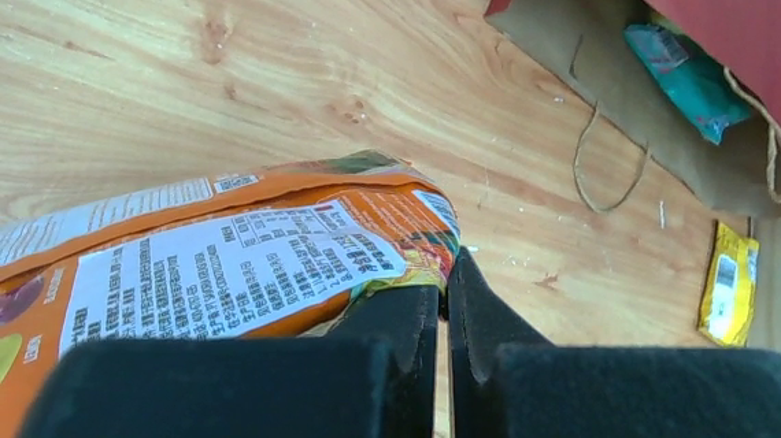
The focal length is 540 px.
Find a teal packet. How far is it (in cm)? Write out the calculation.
Position in the image: (673, 74)
Endpoints: (640, 24), (733, 125)
Apparent span = √((733 - 640)² + (125 - 24)²) = 137 px
Actual span ≈ 12.4 cm
Depth = focal length · actual span / apparent span = 540 · 12.4 / 137 = 48.9 cm
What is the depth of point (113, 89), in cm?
26.7
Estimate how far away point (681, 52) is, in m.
0.482
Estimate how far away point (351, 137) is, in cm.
33.6
